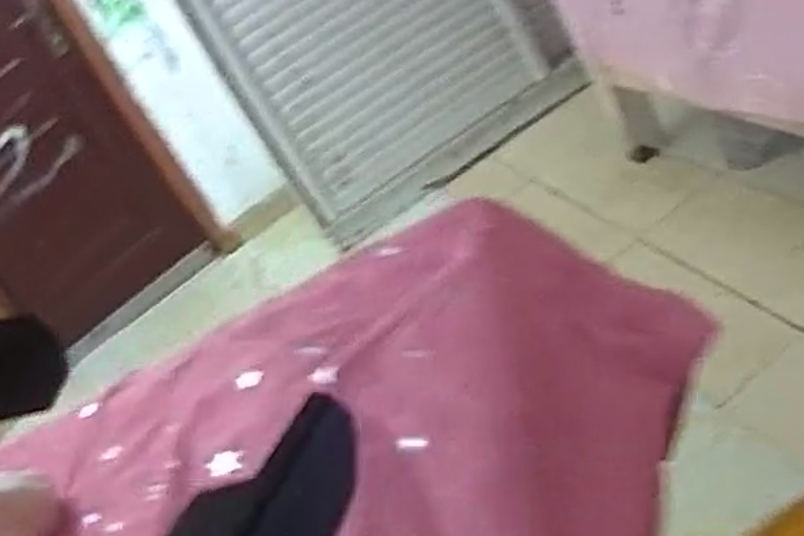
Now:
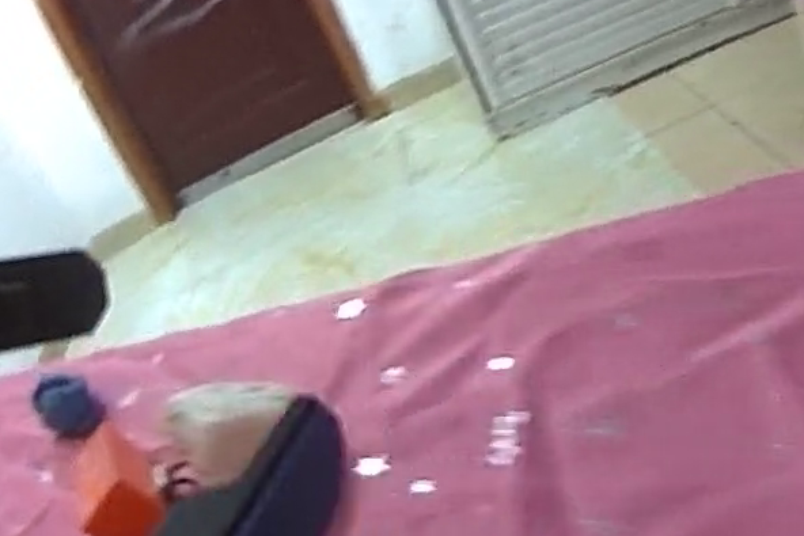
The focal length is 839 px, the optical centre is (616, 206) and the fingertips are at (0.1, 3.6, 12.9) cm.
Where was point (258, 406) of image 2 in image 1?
[7, 484]
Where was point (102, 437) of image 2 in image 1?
out of view
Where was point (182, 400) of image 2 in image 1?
out of view
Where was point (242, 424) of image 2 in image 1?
out of view
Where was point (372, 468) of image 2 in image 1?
[94, 522]
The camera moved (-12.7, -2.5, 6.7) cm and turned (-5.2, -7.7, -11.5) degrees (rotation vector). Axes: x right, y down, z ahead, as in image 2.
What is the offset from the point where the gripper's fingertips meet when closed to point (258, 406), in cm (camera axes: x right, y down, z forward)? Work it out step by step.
In image 1: (7, 484)
Lens distortion: too large to triangulate
Depth by eye ≈ 26.8 cm
Right of the camera ≈ -12.5 cm
Down from the camera ≈ 7.0 cm
Offset = (right, down, depth) - fingertips = (-12.5, 7.0, 26.8) - (0.1, 3.6, 12.9) = (-12.6, 3.4, 13.9) cm
Between the fingers? no
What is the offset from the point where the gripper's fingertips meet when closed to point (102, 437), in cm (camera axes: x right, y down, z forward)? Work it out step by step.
In image 1: out of view, so can't triangulate
Depth by eye ≈ 28.0 cm
Right of the camera ≈ -20.6 cm
Down from the camera ≈ 9.3 cm
Offset = (right, down, depth) - fingertips = (-20.6, 9.3, 28.0) - (0.1, 3.6, 12.9) = (-20.7, 5.7, 15.1) cm
Between the fingers? no
